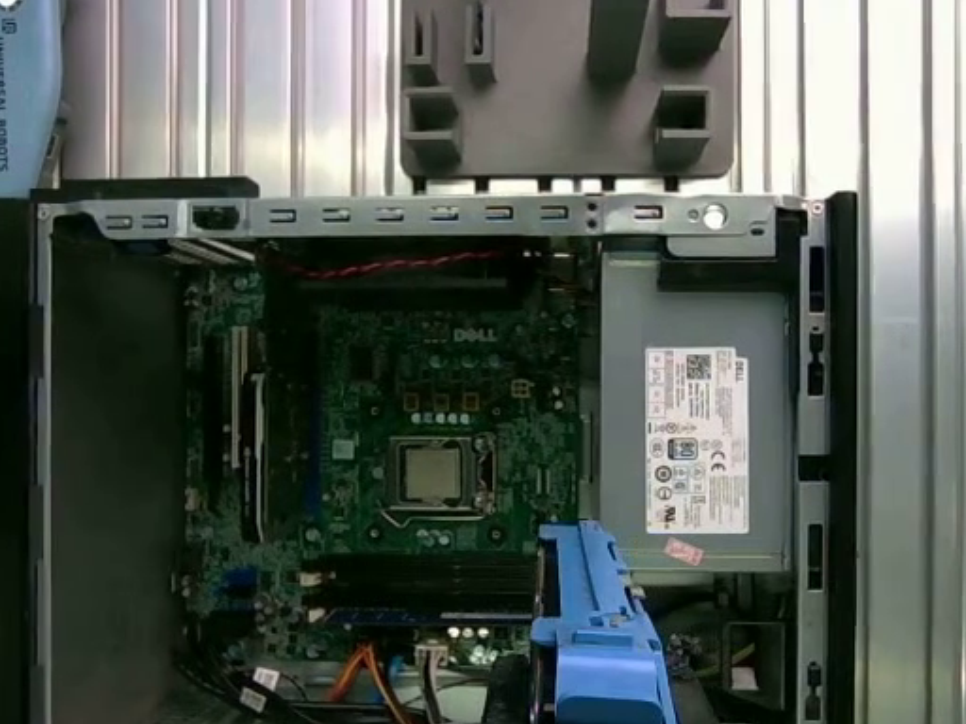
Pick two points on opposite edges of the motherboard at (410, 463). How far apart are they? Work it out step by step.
Actual span ≈ 24.2 cm
Edges: (187, 461), (579, 466)
Span in pixels = √((579 - 187)² + (466 - 461)²) = 392 px
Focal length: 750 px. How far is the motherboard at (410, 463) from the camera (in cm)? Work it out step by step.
Depth = focal length × actual span / span in pixels = 750 × 24.2 / 392 = 46.3 cm
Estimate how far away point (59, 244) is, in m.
0.316
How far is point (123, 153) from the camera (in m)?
0.476
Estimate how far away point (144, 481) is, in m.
0.410
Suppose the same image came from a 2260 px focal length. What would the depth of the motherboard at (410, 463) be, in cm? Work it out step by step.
Depth = focal length × actual span / span in pixels = 2260 × 24.2 / 392 = 139.5 cm
